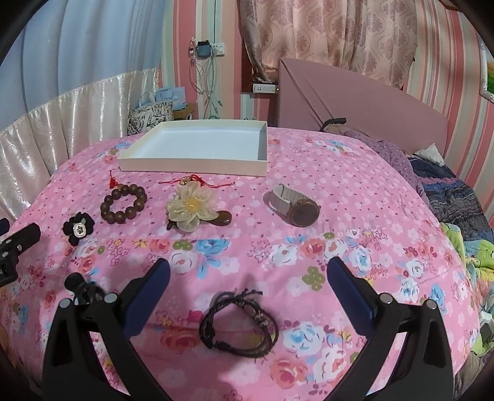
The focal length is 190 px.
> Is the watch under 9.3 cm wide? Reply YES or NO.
YES.
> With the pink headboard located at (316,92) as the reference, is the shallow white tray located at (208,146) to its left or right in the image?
left
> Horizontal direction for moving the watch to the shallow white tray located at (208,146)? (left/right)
left
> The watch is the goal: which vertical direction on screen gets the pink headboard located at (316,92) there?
down
